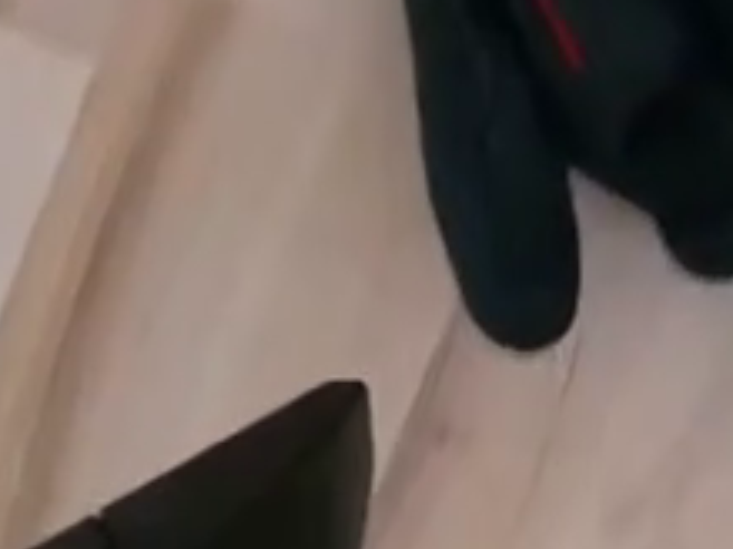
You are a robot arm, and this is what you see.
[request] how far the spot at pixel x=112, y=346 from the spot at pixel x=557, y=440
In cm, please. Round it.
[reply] 11 centimeters.
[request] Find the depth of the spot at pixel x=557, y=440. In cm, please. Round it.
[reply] 26 centimeters.
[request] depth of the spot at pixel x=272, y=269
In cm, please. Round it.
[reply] 26 centimeters.
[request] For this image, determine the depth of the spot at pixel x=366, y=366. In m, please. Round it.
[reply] 0.26 meters.
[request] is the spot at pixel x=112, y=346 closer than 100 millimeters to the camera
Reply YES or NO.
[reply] NO.
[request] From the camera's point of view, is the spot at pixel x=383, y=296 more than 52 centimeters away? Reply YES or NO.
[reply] NO.
